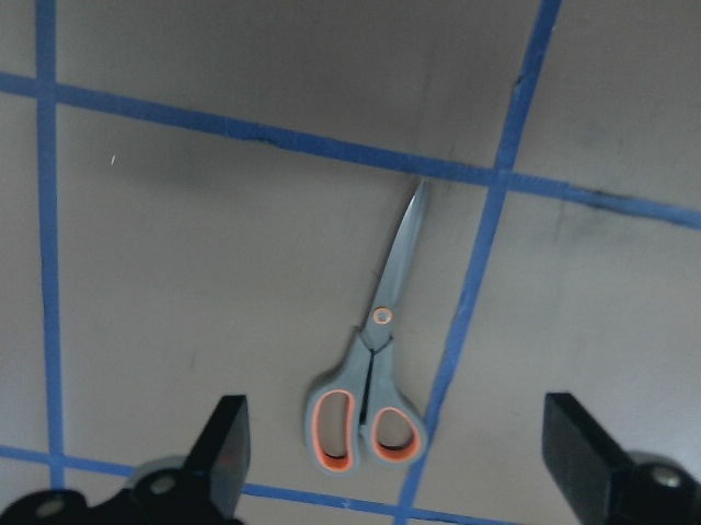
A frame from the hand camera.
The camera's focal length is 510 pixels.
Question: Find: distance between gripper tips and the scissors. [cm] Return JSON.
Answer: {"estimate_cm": 14.4}

